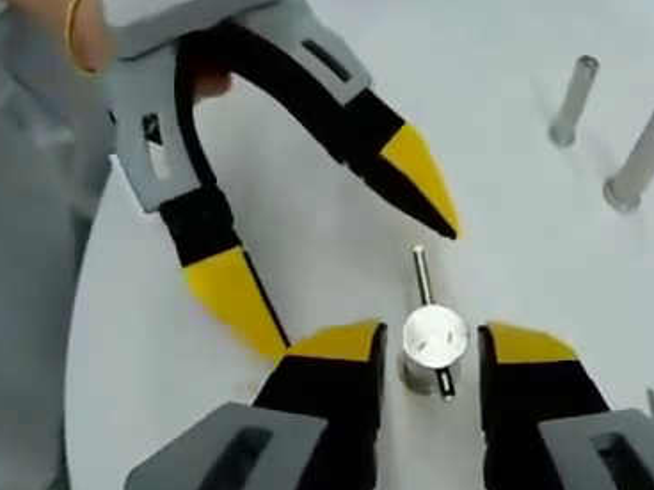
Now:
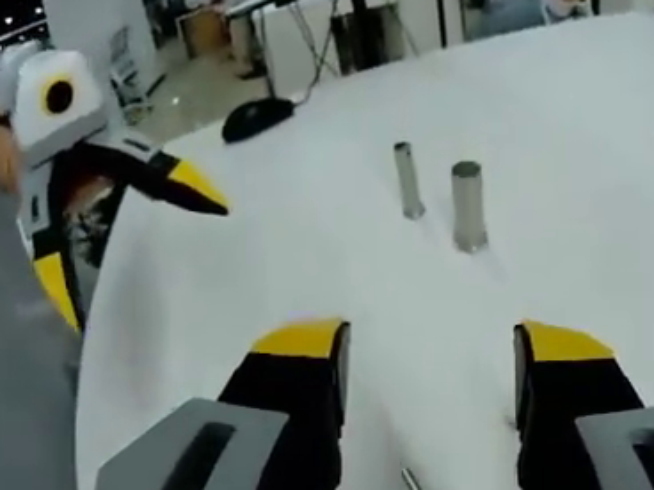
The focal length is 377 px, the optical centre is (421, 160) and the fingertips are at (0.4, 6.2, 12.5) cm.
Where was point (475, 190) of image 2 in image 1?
out of view
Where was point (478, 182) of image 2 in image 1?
out of view
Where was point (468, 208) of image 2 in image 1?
[644, 163]
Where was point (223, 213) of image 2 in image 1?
[346, 79]
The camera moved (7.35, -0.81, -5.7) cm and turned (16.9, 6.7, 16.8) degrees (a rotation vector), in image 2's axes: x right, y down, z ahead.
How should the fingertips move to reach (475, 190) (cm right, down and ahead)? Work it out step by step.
In image 1: out of view, so can't triangulate
Estimated depth ≈ 23.7 cm
Right of the camera = (x - centre x) × depth / focal length = (475 - 421) × 23.7 / 377 = 3.4 cm
Down from the camera = (y - centre y) × depth / focal length = (190 - 160) × 23.7 / 377 = 1.9 cm
Offset = (right, down, depth) - fingertips = (3.4, 1.9, 23.7) - (0.4, 6.2, 12.5) = (3.0, -4.3, 11.2) cm
Between the fingers? no
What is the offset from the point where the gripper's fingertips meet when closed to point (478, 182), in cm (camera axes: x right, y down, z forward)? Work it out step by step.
In image 1: out of view, so can't triangulate
Estimated depth ≈ 23.4 cm
Right of the camera = (x - centre x) × depth / focal length = (478 - 421) × 23.4 / 377 = 3.5 cm
Down from the camera = (y - centre y) × depth / focal length = (182 - 160) × 23.4 / 377 = 1.4 cm
Offset = (right, down, depth) - fingertips = (3.5, 1.4, 23.4) - (0.4, 6.2, 12.5) = (3.1, -4.8, 10.9) cm
Between the fingers? no
